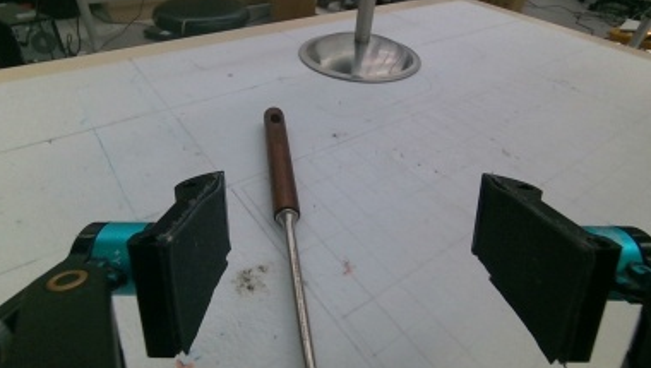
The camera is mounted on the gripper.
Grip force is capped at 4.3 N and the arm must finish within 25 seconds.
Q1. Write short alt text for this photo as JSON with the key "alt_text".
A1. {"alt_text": "A wooden-handled tool with a metal shaft lies between two black gripper jaws on a white table, with a round metal piece and upright rod behind it."}

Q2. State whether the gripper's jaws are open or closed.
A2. Open

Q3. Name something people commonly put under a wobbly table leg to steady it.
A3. Folded paper

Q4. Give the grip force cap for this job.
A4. 4.3 N

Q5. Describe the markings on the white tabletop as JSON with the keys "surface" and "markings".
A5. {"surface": "white tabletop", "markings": "thin drawn lines and dark smudges"}

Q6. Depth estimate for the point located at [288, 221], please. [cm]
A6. around 22.9 cm

